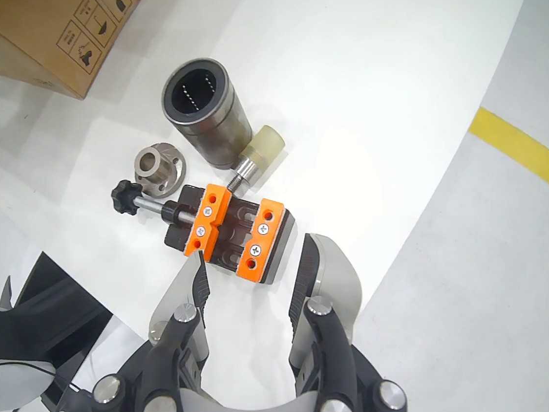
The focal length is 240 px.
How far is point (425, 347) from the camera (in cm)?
65.9
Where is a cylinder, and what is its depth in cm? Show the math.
Location: (199, 98)
Edge pixels: (175, 70), (245, 146)
Apparent span = √((245 − 175)² + (146 − 70)²) = 103 px
Actual span ≈ 7.6 cm
Depth = focal length × actual span ÷ apparent span = 240 × 7.6 ÷ 103 = 17.7 cm
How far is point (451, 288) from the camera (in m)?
0.67
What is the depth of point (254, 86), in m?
0.23
